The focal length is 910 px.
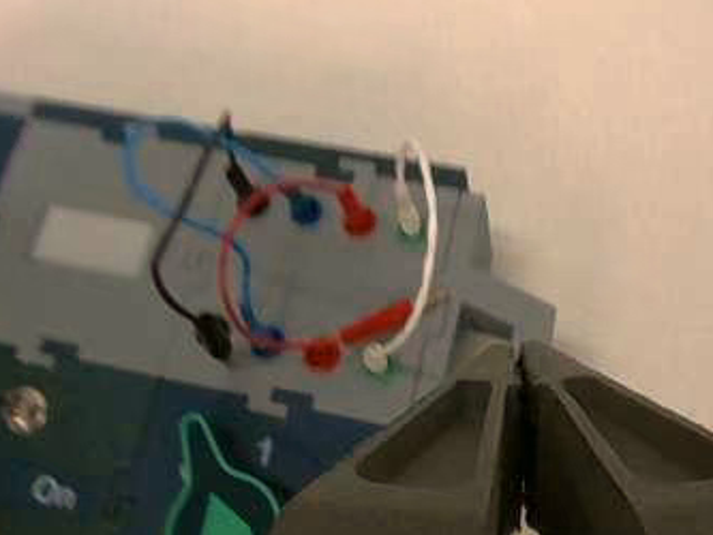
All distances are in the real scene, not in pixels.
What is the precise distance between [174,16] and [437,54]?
15.8cm

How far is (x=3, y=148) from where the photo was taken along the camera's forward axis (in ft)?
1.382

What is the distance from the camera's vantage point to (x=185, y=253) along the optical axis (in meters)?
0.388

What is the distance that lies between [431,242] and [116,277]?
5.28 inches

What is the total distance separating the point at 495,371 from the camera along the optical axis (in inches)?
4.91

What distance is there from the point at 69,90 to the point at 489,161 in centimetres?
24.3

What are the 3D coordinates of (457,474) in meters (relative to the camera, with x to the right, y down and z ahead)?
(0.010, 0.021, 0.092)

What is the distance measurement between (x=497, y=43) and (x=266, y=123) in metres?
0.134

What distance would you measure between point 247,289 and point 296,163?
0.188ft

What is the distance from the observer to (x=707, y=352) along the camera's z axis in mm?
418

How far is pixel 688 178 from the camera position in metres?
0.447

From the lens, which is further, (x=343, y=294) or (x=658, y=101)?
(x=658, y=101)

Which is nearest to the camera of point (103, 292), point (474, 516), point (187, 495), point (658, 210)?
point (474, 516)

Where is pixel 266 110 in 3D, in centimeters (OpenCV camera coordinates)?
(-4.8, -8.7, 50.6)

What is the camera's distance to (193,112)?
1.685ft

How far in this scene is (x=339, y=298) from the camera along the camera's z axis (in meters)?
0.367

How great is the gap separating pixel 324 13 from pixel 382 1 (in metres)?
0.034

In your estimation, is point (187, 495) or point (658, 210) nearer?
point (187, 495)

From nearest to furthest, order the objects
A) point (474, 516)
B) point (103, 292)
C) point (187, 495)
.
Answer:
point (474, 516), point (187, 495), point (103, 292)

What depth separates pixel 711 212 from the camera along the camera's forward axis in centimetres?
43.8

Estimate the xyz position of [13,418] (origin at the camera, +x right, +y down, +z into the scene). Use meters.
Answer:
(-0.132, 0.058, 0.377)

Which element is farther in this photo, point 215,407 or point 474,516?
point 215,407

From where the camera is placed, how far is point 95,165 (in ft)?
1.346
